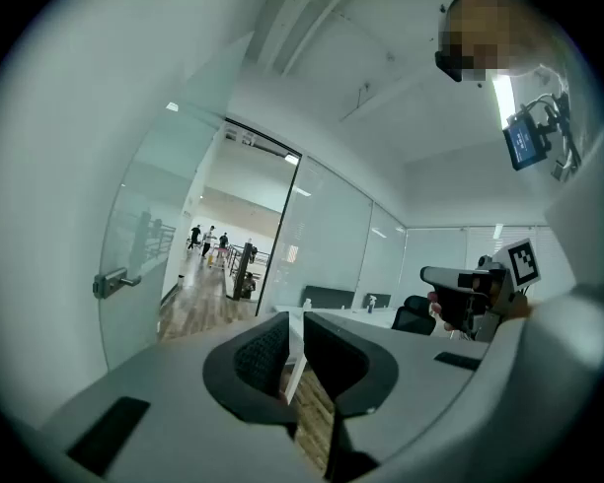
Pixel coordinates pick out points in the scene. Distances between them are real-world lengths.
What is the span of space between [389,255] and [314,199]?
1.700 m

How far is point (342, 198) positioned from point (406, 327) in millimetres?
1594

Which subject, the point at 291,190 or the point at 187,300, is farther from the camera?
the point at 187,300

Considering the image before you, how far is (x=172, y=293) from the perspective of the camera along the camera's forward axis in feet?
6.775

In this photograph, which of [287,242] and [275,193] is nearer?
[287,242]

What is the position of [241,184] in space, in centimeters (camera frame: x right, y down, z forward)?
(-123.4, -116.5, 279.9)

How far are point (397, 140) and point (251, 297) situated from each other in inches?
173.02

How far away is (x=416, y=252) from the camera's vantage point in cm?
239.9

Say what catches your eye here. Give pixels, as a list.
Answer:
- open doorway (228,267)

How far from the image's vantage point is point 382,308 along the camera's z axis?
2.249 metres

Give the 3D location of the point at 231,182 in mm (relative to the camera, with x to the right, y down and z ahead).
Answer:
(-1410, -1185, 2700)

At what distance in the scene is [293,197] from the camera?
1.429 meters

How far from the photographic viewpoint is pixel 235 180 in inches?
107.64

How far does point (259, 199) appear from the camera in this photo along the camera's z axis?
298.8cm

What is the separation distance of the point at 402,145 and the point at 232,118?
2.827 meters

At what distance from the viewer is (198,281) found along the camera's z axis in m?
3.180

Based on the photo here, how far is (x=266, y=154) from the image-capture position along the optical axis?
3.016m

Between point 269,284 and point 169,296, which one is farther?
point 169,296
